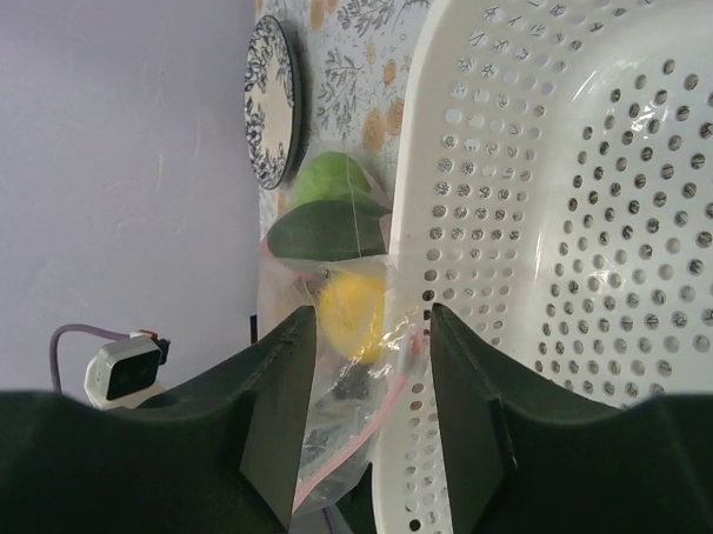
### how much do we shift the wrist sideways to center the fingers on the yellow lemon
left by 0.014 meters

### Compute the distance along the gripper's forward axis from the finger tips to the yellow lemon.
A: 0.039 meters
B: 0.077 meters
B

